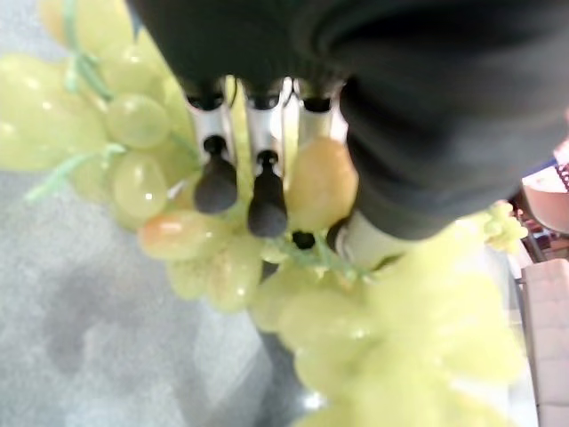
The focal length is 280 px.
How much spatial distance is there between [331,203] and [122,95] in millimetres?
119

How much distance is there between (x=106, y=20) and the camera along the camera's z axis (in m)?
0.14

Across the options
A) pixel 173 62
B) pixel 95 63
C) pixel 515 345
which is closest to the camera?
pixel 173 62

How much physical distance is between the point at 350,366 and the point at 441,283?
0.04m

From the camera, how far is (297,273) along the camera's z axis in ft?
0.41

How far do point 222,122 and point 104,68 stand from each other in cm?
8.7

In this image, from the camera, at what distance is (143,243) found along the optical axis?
13.5 cm

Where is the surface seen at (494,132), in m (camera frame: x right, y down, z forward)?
(0.032, -0.015, 0.043)

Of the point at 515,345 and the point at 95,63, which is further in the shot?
the point at 95,63

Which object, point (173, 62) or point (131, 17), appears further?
point (131, 17)

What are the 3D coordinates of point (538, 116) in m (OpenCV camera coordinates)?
(0.036, -0.016, 0.039)

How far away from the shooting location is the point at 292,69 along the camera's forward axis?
0.07 metres

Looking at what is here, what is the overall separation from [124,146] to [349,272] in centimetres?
12.6

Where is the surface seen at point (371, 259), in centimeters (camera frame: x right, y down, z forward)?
(2.9, 1.0, 9.7)

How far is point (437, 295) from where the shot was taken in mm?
96

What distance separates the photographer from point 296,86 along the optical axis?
10.4 cm

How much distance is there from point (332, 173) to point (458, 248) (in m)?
0.05

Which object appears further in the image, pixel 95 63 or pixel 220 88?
pixel 95 63

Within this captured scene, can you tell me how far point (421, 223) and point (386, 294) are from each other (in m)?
0.04

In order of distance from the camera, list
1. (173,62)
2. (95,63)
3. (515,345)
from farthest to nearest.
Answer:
(95,63)
(515,345)
(173,62)

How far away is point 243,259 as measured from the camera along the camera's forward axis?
13.8 centimetres

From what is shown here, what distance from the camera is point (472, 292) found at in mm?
94

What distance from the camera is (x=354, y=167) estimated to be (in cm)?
7.1
